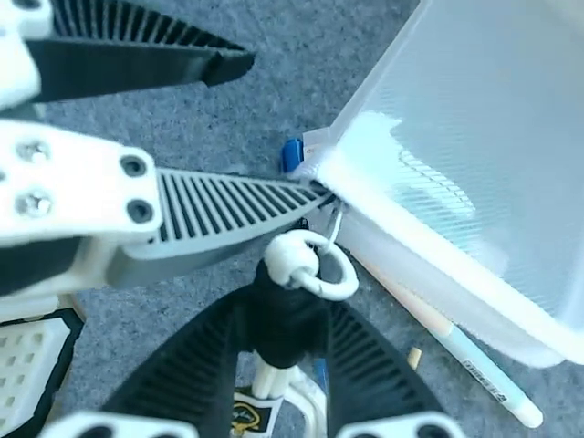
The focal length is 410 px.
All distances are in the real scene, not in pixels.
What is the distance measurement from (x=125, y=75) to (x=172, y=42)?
1.8 cm

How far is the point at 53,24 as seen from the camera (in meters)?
0.098

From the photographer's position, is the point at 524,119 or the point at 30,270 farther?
the point at 524,119

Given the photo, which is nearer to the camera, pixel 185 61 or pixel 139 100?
pixel 185 61

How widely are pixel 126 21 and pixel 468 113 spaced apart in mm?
184

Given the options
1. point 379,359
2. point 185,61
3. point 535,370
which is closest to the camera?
point 379,359

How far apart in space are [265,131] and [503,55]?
0.145 m

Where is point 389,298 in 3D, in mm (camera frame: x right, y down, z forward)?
(47, 43, 222)

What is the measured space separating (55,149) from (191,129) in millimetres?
164

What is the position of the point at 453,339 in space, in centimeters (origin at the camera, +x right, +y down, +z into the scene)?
(7.7, 6.1, 21.0)

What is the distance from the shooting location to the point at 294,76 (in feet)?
0.779

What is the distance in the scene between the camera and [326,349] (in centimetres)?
10.3

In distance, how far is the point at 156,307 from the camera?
0.219 m

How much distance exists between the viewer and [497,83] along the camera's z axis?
0.777ft

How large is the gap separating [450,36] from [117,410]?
0.246 metres

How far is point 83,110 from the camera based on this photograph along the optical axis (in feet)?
0.757

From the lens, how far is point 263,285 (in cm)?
11.0

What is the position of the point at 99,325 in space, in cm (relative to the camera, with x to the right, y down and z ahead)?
(-10.7, 5.6, 21.7)

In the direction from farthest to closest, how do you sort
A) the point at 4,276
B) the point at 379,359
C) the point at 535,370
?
the point at 535,370, the point at 379,359, the point at 4,276

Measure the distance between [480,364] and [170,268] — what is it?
17.9cm

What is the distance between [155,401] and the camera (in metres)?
0.081

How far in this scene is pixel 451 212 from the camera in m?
0.217

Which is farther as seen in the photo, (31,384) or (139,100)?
(139,100)
